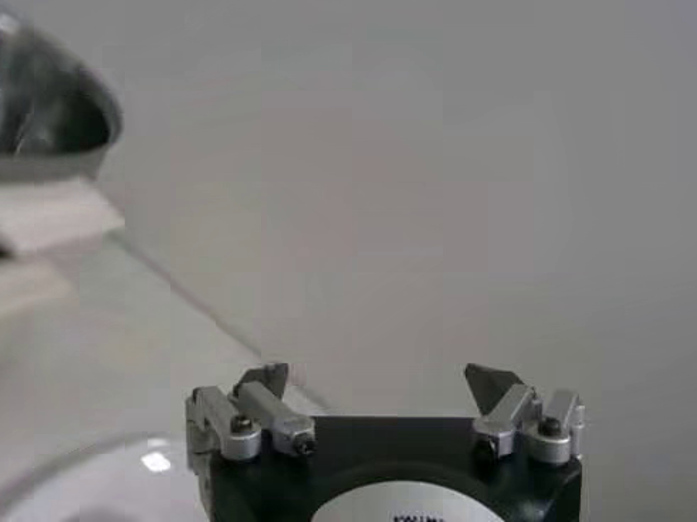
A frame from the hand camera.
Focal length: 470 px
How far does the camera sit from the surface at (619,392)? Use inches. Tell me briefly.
That's 19.8 in.
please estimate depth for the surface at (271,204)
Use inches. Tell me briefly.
Its depth is about 22.2 in.
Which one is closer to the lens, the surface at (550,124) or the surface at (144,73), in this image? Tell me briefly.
The surface at (550,124) is closest.
